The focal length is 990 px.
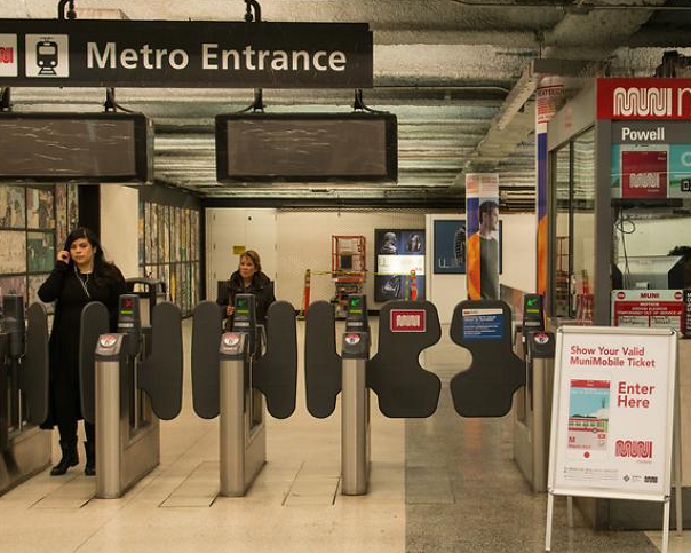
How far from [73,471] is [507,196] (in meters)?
16.9

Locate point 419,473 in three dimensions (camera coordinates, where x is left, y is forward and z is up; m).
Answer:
(-0.45, 5.93, -1.19)

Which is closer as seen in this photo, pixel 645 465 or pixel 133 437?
pixel 645 465

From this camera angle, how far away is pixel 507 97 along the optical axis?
28.3 ft

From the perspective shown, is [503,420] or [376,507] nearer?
[376,507]

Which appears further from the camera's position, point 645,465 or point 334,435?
point 334,435

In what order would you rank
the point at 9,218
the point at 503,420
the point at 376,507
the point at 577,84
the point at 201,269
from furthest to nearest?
the point at 201,269 > the point at 9,218 > the point at 503,420 > the point at 577,84 > the point at 376,507

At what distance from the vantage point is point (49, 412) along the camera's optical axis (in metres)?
5.93

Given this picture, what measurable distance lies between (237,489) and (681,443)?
92.0 inches

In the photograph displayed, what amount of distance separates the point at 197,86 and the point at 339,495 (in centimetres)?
231

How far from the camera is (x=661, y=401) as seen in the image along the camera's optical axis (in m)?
4.34

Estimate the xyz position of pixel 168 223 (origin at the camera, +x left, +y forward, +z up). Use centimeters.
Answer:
(326, 1823, 97)

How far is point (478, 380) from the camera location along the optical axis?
19.4 ft

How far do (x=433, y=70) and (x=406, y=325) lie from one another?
270cm

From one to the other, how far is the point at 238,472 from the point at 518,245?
1218 cm

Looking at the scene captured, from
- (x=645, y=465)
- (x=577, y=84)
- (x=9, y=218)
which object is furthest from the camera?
(x=9, y=218)

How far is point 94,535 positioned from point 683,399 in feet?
9.48

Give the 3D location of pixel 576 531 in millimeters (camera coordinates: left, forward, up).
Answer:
(-1104, 4673, -1221)

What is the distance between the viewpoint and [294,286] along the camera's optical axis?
22.2 meters

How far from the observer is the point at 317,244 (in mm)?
22227

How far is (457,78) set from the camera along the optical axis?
799 centimetres

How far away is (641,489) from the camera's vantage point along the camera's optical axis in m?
4.29

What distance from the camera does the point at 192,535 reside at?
183 inches
